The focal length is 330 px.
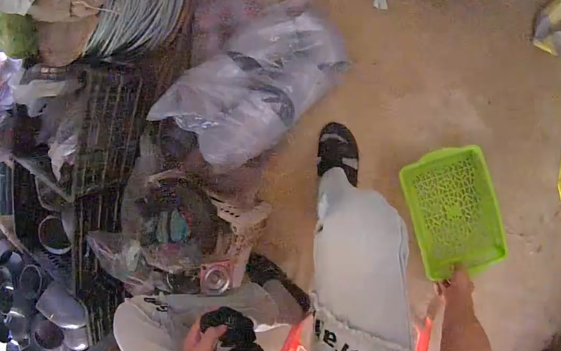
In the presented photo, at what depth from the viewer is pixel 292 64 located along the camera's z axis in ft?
2.342

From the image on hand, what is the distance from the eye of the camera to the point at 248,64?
691 millimetres

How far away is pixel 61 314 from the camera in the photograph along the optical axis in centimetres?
87.0

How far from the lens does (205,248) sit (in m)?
0.795

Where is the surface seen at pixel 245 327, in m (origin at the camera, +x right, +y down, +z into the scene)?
(-0.063, 0.264, 0.531)

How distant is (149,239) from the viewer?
814 mm

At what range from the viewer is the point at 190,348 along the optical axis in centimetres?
46.3

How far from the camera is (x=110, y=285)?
2.786 feet

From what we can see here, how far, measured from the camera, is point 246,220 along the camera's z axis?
2.787ft

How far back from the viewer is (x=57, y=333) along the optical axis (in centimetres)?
88.8
